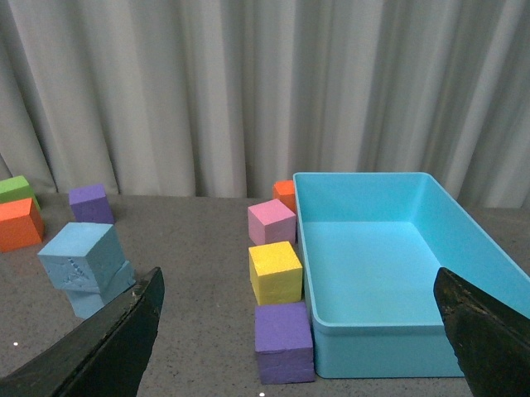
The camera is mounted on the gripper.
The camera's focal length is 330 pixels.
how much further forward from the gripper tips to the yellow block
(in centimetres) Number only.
25.6
